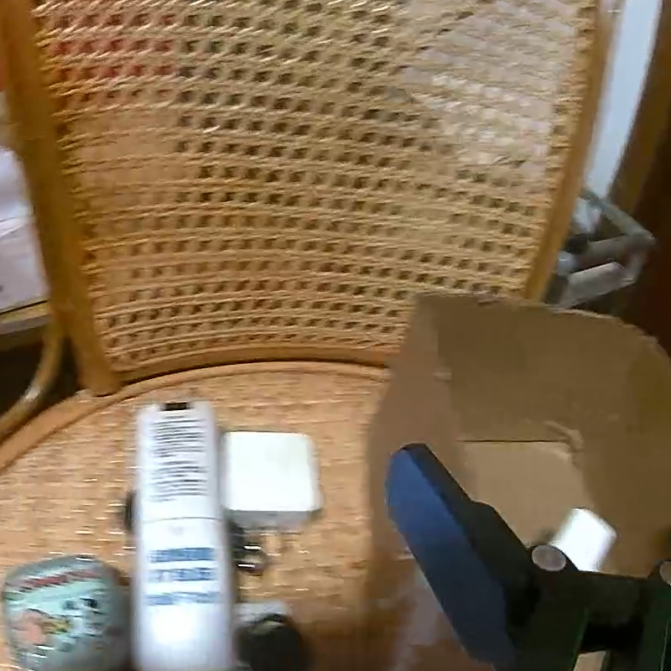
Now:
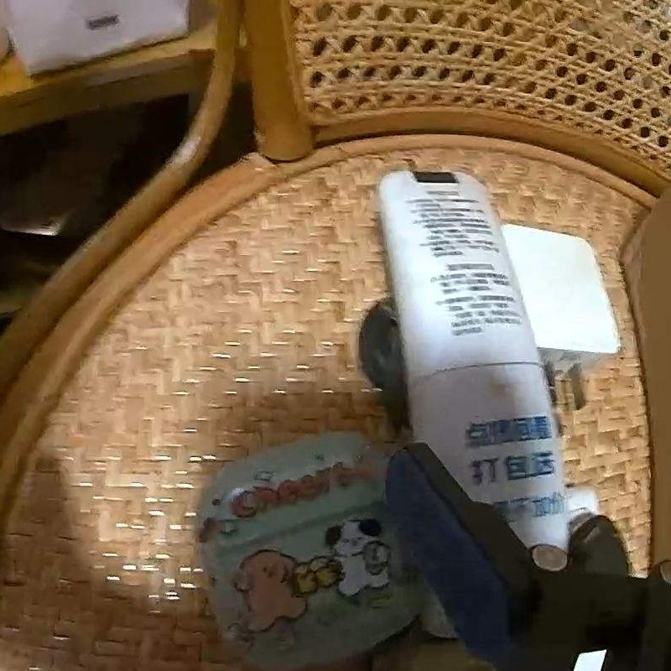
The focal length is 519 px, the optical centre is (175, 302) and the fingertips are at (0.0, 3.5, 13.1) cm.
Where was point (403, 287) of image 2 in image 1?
[137, 477]
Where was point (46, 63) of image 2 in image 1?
out of view
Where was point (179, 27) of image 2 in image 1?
[44, 293]
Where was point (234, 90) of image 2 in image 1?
[64, 348]
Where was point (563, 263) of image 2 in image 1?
[279, 453]
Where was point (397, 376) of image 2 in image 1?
[134, 528]
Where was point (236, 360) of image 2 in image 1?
[49, 519]
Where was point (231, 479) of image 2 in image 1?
[18, 573]
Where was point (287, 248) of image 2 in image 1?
[90, 454]
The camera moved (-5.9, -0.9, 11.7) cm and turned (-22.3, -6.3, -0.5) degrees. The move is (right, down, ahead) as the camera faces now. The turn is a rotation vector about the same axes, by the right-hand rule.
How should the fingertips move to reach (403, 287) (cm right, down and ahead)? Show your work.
In image 1: (137, 477)
Lens distortion: too large to triangulate
Estimated depth ~ 14.6 cm
Right of the camera ~ 6.9 cm
Down from the camera ~ -0.5 cm
Offset = (right, down, depth) - fingertips = (6.9, -0.5, 14.6) - (0.0, 3.5, 13.1) = (6.9, -4.0, 1.5) cm
Between the fingers? no
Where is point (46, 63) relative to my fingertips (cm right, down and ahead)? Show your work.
In image 1: out of view, so can't triangulate
Estimated depth ~ 24.1 cm
Right of the camera ~ -6.7 cm
Down from the camera ~ -12.3 cm
Offset = (right, down, depth) - fingertips = (-6.7, -12.3, 24.1) - (0.0, 3.5, 13.1) = (-6.7, -15.8, 11.0) cm
Between the fingers? no
